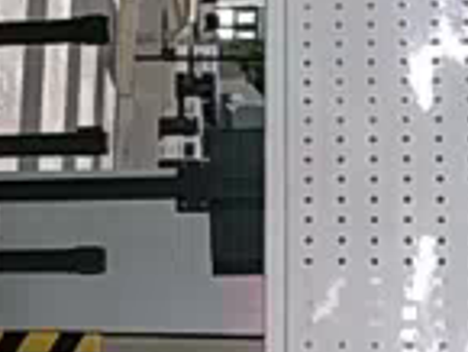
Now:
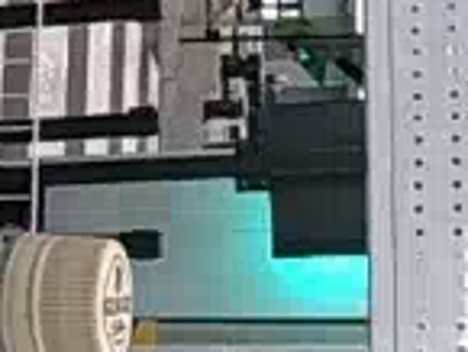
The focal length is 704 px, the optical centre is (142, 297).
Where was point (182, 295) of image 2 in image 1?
[127, 310]
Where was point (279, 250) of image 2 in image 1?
[218, 268]
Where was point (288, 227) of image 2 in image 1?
[227, 247]
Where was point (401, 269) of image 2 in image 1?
[291, 288]
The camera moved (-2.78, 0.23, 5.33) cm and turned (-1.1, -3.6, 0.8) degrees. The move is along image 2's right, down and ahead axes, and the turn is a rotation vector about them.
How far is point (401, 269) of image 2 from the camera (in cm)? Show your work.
Same point in image 1: (291, 288)
Lens distortion: small
Without the rotation = (291, 288) rotated by (1.1, 3.6, -0.8) degrees = (338, 272)
Parallax in x = 338 - 401 = -63 px
Pixels from centre = 338 - 142 = 196 px
Depth = (focal length * move right - pixels from centre * move ahead) / parallax = (704 * (-2.78) - 196 * 5.33) / (-63) = (-1957.12 - 1044.68) / (-63) = -3001.8 / (-63) = 47.6 cm
